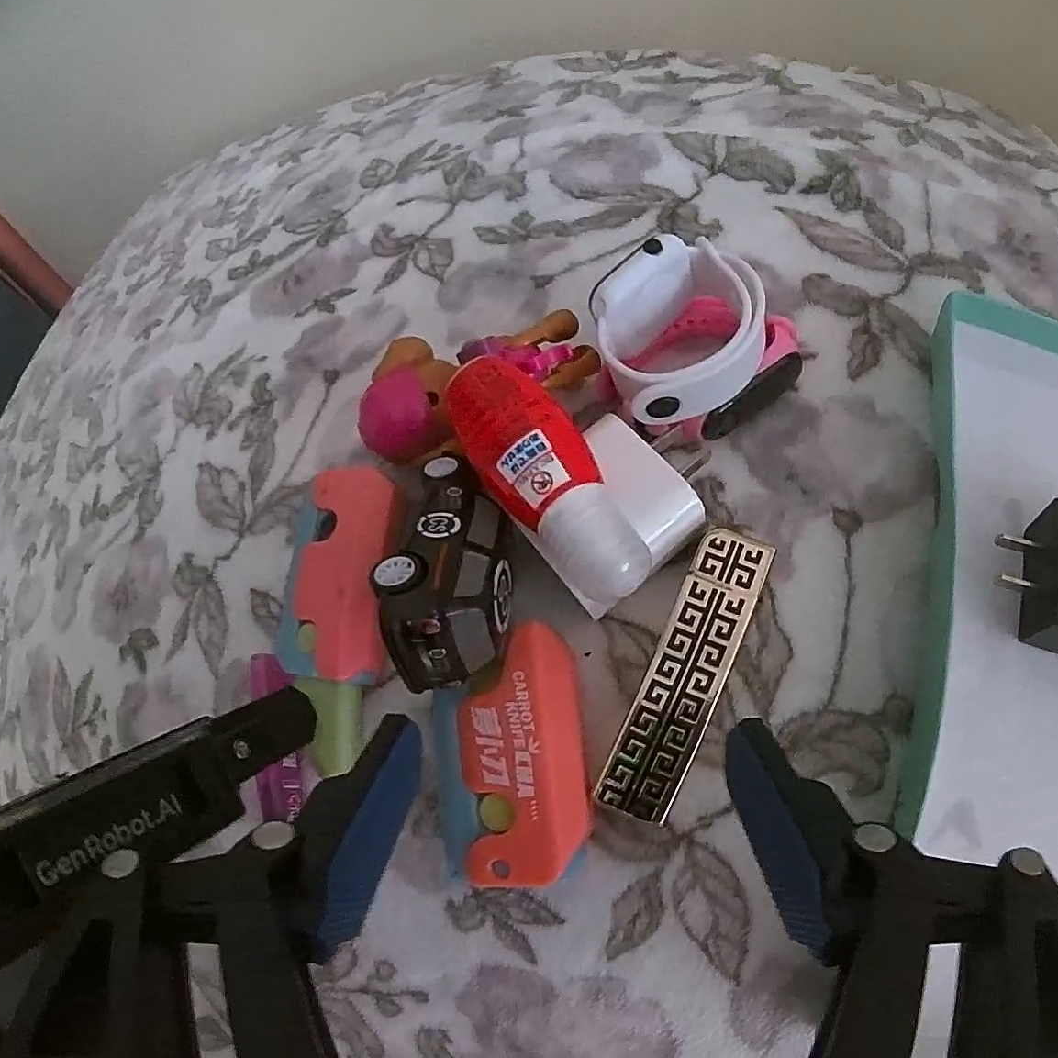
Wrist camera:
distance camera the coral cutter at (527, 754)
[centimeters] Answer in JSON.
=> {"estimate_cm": 13.6}
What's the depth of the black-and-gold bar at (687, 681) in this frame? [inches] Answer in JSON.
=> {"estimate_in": 5.5}
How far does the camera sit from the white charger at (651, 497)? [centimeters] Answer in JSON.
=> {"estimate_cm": 14.4}
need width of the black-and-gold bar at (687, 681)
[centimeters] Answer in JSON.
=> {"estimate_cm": 2.0}
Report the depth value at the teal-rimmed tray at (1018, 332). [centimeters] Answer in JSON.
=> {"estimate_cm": 13.3}
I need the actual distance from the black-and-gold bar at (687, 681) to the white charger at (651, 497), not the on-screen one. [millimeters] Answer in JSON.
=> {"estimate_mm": 48}
